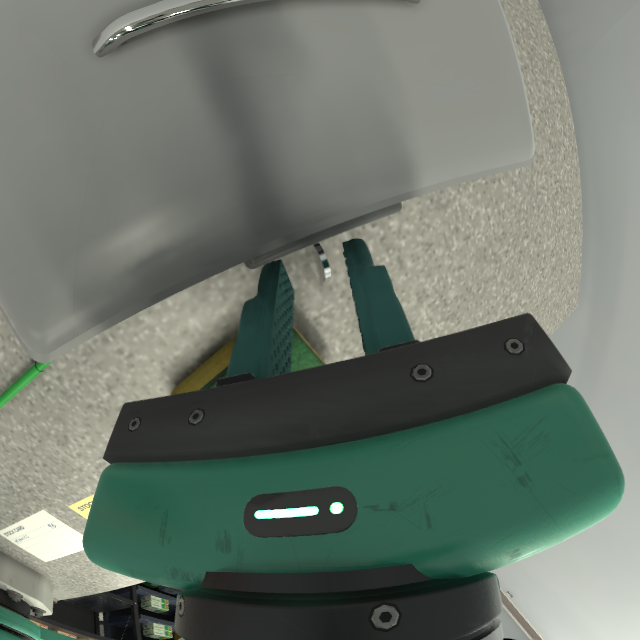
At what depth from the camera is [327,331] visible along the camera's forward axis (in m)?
0.212

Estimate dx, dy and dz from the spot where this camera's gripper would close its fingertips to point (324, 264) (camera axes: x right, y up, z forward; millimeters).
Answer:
(3, 0, -7)

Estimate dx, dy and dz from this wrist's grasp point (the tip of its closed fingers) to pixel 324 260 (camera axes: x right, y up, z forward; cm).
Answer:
(0.3, 0.2, -0.8)

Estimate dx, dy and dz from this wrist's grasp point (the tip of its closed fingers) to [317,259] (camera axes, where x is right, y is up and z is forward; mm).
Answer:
(0, 3, -4)

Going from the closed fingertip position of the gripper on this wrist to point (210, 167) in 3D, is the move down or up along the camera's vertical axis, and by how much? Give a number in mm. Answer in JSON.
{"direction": "up", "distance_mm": 17}

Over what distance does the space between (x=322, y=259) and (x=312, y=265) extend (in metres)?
0.019

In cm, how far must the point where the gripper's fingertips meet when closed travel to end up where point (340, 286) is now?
5.4

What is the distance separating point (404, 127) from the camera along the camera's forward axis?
0.299 feet

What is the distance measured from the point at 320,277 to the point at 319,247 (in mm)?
19

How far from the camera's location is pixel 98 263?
74 millimetres

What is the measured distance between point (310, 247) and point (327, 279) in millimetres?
18

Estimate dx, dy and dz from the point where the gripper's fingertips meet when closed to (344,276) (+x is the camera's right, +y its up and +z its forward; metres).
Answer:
(0.017, 0.003, 0.050)

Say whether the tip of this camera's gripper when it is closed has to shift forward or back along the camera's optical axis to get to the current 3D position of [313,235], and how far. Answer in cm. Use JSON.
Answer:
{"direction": "back", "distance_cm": 3.6}

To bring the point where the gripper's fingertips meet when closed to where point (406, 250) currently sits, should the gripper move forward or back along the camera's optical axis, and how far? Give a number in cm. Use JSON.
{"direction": "forward", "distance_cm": 6.0}

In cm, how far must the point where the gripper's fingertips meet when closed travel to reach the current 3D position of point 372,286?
5.0

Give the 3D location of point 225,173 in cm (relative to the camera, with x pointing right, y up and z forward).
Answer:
(-2.6, 4.1, 7.9)

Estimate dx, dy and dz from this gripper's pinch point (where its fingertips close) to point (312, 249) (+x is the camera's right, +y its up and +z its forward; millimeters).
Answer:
(-2, 8, -3)

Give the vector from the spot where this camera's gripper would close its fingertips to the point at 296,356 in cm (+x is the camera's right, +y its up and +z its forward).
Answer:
(-1.2, -4.6, 2.2)

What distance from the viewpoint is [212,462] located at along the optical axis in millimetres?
56

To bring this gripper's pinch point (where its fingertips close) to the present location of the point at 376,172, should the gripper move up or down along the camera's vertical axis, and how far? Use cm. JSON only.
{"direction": "up", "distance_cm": 2.3}
